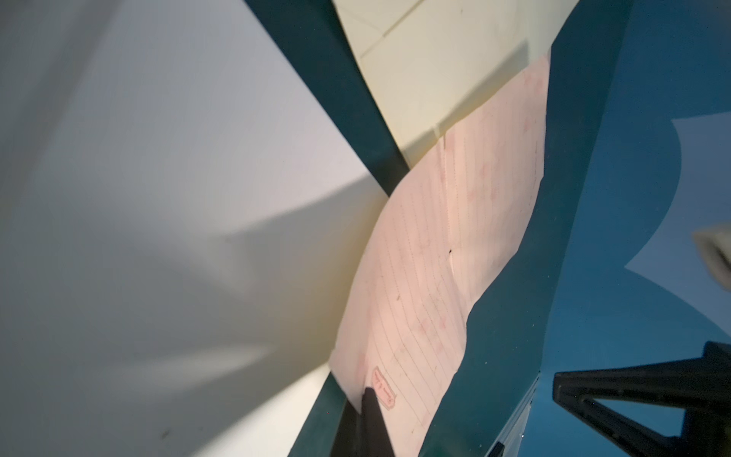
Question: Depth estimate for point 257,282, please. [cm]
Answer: 7.9 cm

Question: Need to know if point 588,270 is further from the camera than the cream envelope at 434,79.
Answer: yes

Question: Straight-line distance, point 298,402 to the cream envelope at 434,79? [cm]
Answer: 13.5 cm

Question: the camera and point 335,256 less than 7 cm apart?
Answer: no

